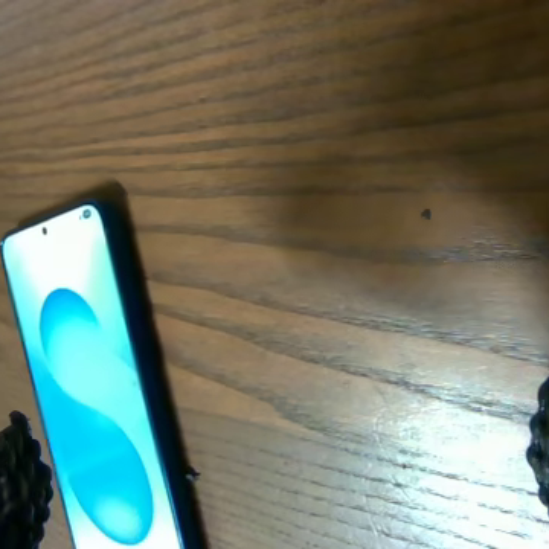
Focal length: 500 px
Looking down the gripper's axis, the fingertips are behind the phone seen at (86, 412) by 7.5 cm.
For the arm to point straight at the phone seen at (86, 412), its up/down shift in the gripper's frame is 5.4 cm down.
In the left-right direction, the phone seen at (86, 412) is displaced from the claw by 7.0 cm left.
